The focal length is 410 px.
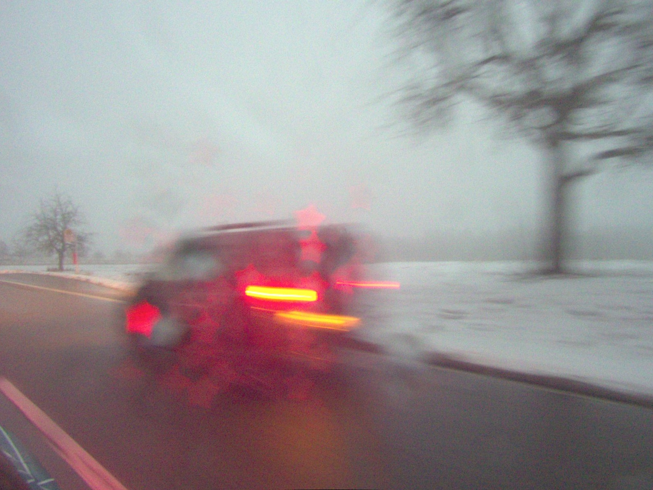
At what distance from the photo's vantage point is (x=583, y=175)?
909 centimetres

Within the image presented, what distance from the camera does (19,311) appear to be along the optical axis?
1178 centimetres

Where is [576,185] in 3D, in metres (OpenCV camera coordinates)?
(5.64, -1.31, 9.04)

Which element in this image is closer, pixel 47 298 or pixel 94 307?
pixel 94 307

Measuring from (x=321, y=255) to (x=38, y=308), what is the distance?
12228 mm

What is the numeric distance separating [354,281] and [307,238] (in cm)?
62

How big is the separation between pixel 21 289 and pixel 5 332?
46.5 ft

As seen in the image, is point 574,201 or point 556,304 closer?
point 556,304

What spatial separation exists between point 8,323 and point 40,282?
1744 centimetres

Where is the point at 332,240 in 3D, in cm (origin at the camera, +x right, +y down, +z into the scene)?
(5, -4, 371)

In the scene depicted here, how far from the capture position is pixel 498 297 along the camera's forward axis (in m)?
8.52

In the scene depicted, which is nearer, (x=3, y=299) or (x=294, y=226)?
(x=294, y=226)

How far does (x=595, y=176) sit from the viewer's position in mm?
9025

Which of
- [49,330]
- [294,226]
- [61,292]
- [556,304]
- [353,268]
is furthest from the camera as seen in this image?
[61,292]

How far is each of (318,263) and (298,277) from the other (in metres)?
0.23

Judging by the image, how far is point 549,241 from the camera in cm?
899

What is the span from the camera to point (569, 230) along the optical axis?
28.7ft

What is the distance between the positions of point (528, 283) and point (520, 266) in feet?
1.97

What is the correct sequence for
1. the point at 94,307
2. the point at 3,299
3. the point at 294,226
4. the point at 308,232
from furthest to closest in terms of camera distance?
1. the point at 3,299
2. the point at 94,307
3. the point at 294,226
4. the point at 308,232

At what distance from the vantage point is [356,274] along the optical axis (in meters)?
3.61

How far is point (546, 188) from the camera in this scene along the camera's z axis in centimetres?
911

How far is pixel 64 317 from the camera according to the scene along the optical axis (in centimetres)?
1039

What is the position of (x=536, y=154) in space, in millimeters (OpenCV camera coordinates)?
(4911, -2052, 9411)
